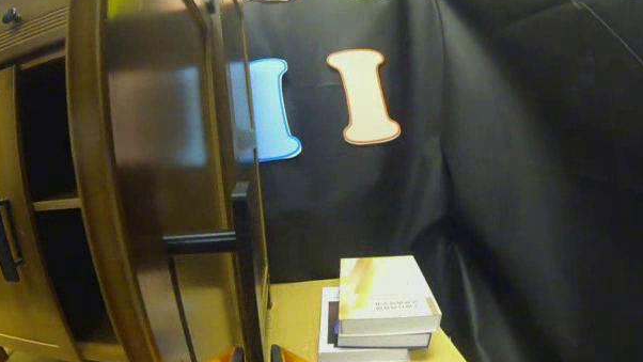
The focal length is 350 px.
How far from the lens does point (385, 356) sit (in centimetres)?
48.6

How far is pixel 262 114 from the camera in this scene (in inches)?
31.64

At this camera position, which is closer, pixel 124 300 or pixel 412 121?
pixel 124 300

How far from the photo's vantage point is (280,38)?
32.02 inches

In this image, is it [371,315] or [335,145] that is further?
[335,145]

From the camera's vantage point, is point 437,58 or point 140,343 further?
point 437,58

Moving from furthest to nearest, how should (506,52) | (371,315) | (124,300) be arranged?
1. (506,52)
2. (371,315)
3. (124,300)

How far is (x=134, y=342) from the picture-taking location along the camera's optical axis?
11.5 cm

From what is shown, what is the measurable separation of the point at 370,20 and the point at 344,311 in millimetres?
801

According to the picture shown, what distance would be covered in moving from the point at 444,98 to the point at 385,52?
21.4 centimetres

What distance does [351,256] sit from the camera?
889 mm

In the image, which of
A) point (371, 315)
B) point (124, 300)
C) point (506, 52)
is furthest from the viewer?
point (506, 52)

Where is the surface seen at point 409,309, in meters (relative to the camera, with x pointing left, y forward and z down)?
(-0.144, 0.486, 0.219)

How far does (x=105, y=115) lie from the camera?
10.3 centimetres

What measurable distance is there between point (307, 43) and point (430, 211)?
0.596m

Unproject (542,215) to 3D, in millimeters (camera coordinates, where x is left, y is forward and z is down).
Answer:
(-564, 735, 80)

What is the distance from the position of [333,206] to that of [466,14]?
0.757 meters

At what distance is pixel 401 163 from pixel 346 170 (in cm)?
14.7

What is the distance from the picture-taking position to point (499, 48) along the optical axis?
80.8 cm

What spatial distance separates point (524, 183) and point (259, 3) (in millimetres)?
867

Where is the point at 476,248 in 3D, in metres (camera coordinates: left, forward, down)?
(-0.465, 0.921, 0.209)

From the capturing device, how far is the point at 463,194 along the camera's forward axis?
90.8cm

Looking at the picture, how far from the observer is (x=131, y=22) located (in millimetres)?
123
